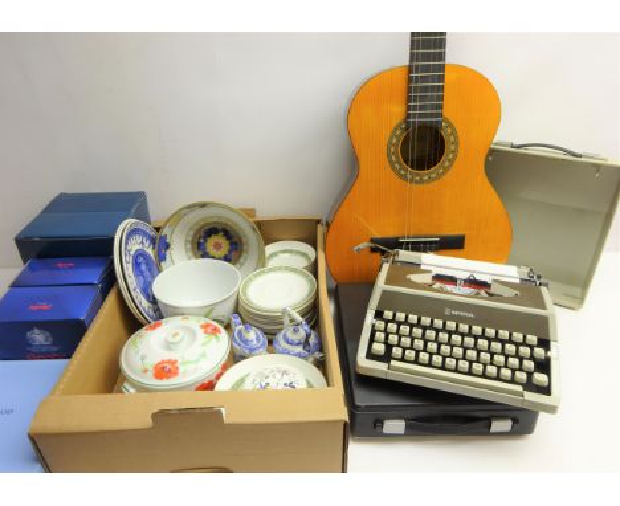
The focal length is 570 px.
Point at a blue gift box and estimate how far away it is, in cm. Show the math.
Pixel: (80, 224)
Opposite edges: (16, 245), (147, 203)
Size in the image = √((147 − 16)² + (245 − 203)²) = 138 px
Actual size ≈ 25.6 cm
Depth = focal length × actual size / size in the image = 570 × 25.6 / 138 = 105.7 cm
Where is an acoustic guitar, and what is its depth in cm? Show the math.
Pixel: (419, 164)
Opposite edges: (374, 278), (445, 35)
Size in the image = √((445 − 374)² + (278 − 35)²) = 253 px
Actual size ≈ 46.7 cm
Depth = focal length × actual size / size in the image = 570 × 46.7 / 253 = 105.2 cm
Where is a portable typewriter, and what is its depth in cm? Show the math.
Pixel: (463, 330)
Opposite edges: (370, 303), (558, 359)
Size in the image = √((558 − 370)² + (359 − 303)²) = 196 px
Actual size ≈ 30.4 cm
Depth = focal length × actual size / size in the image = 570 × 30.4 / 196 = 88.4 cm
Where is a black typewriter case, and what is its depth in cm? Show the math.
Pixel: (404, 398)
Opposite edges: (338, 347), (531, 432)
Size in the image = √((531 − 338)² + (432 − 347)²) = 211 px
Actual size ≈ 31.8 cm
Depth = focal length × actual size / size in the image = 570 × 31.8 / 211 = 85.9 cm
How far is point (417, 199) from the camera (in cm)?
106.9
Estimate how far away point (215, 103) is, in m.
1.111
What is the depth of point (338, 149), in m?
1.162
